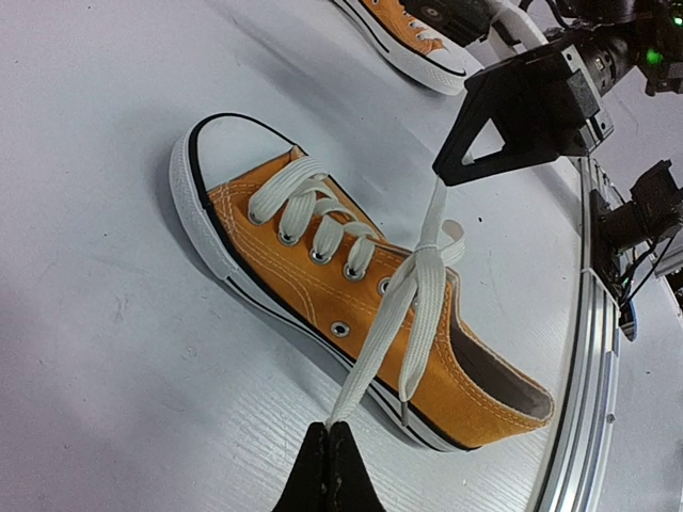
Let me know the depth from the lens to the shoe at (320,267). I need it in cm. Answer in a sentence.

The shoe at (320,267) appears at a camera distance of 16.1cm.

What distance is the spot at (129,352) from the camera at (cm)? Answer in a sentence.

Measured from the camera, the spot at (129,352) is 15.0cm away.

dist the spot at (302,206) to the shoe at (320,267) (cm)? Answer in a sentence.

The distance separating the spot at (302,206) and the shoe at (320,267) is roughly 2.8cm.

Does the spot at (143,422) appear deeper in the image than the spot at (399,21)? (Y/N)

N.

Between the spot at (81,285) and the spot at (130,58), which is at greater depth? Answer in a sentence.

Of the spot at (81,285) and the spot at (130,58), the more remote from the camera is the spot at (130,58).

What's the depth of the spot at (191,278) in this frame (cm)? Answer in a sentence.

The distance between the lens and the spot at (191,278) is 17.9cm.

